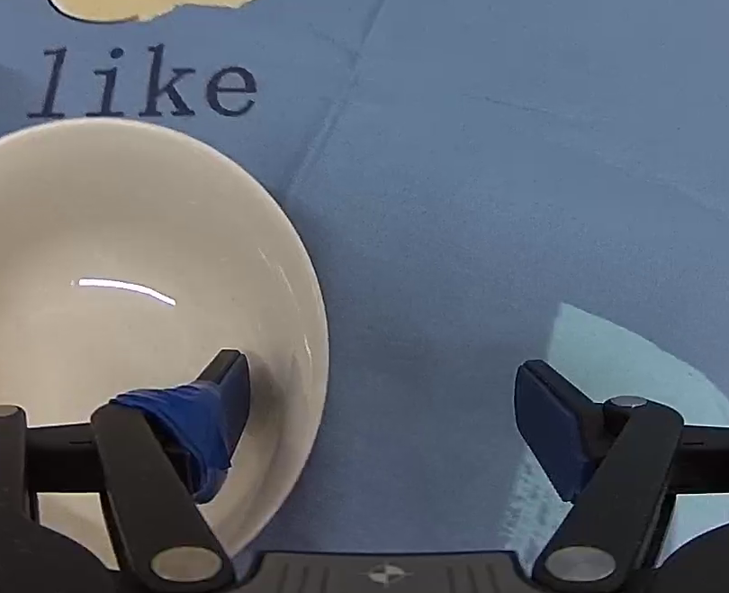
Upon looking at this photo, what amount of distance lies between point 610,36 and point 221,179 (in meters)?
0.20

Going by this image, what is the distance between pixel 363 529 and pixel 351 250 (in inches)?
3.23

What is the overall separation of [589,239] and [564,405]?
0.12 meters

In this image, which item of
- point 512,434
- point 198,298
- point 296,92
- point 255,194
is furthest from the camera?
point 296,92

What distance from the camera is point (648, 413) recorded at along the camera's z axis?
0.09 m

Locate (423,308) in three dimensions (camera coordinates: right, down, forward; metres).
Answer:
(0.017, 0.004, 0.198)

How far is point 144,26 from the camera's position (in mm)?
227

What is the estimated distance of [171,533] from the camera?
0.07m

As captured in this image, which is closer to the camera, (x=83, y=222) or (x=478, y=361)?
(x=83, y=222)

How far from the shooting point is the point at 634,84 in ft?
0.80

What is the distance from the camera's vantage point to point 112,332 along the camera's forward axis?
0.16 meters

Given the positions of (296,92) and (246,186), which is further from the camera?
(296,92)

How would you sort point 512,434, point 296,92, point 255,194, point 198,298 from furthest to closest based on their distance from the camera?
point 296,92
point 512,434
point 198,298
point 255,194

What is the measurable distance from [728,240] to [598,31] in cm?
10.3

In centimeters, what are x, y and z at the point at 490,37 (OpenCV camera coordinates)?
(4.9, -9.9, 24.4)

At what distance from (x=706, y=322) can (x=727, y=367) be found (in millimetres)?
17

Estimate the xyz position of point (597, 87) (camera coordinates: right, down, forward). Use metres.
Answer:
(0.090, -0.079, 0.240)

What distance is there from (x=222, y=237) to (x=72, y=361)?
52 mm

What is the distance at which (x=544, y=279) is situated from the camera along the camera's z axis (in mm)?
206

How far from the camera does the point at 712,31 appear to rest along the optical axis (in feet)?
0.87

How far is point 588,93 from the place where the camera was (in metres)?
0.24

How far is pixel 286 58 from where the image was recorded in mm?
228
